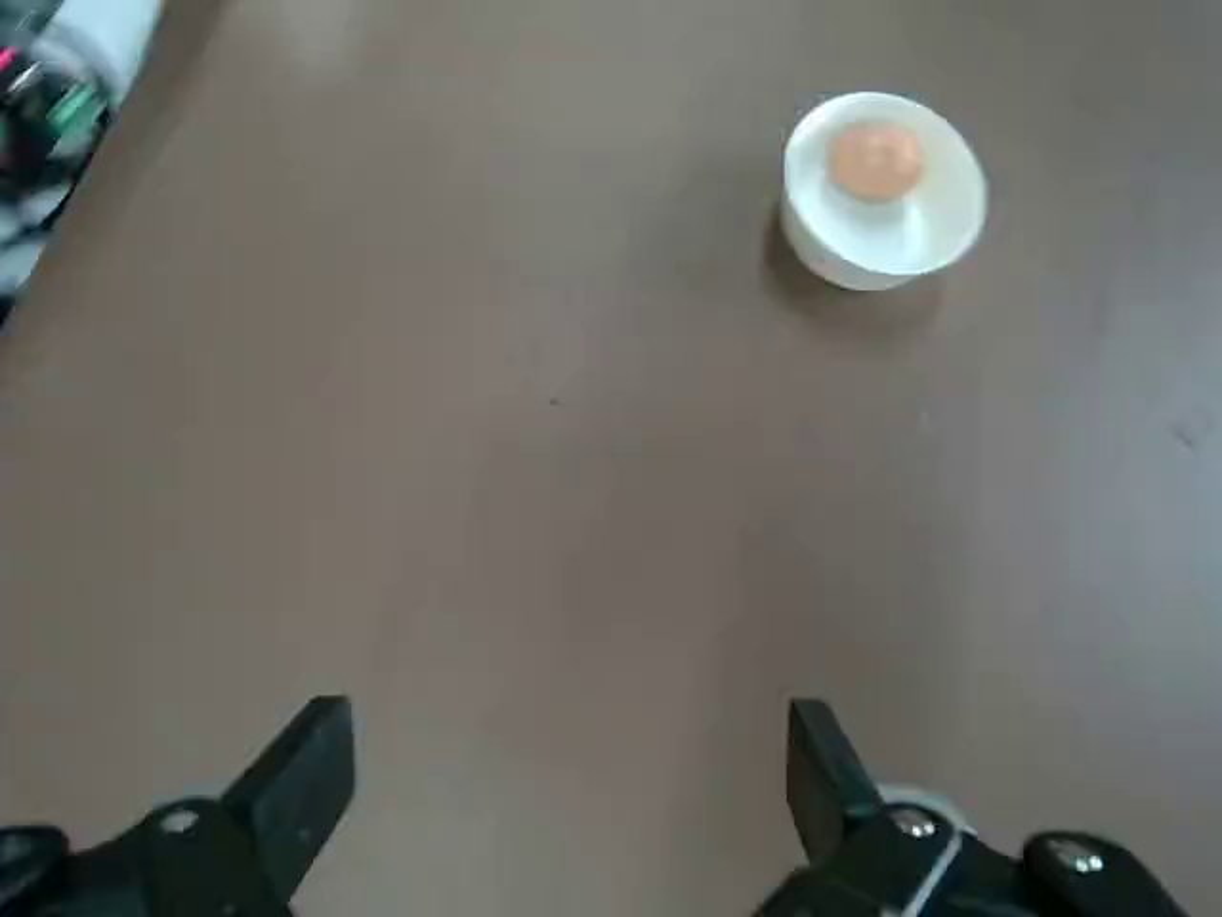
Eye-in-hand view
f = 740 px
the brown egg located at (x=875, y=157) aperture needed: 5.6cm
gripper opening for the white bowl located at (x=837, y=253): 11.5cm
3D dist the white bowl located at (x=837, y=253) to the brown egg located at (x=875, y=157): 7.4cm
